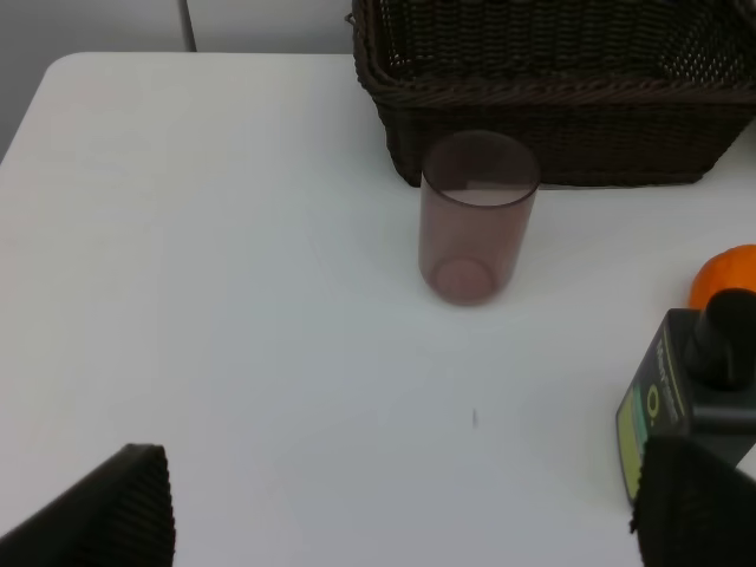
if the hand moves 500 mm straight ahead, does it still fall short of the orange
(Y/N) N
What lateral correction lines the TCP up with the dark basket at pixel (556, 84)? About 109 mm right, I think.
Which way must you shift to be aligned with the pump bottle: left or right? Looks like right.
How big is the gap between the gripper tips and the mauve cup? I estimate 288 mm.
